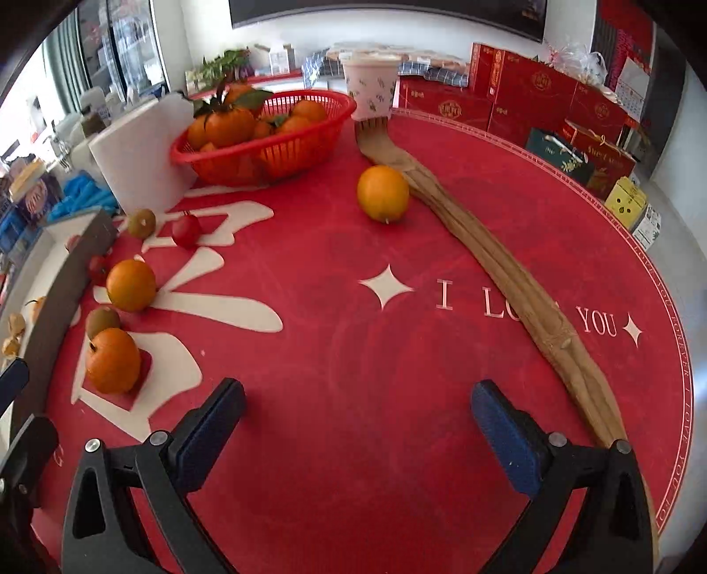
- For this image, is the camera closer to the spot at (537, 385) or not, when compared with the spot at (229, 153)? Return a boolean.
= true
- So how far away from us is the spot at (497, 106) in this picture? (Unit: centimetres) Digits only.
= 86.0
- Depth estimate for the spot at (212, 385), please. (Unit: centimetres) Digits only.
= 11.5
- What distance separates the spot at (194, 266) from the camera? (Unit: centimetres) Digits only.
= 15.7
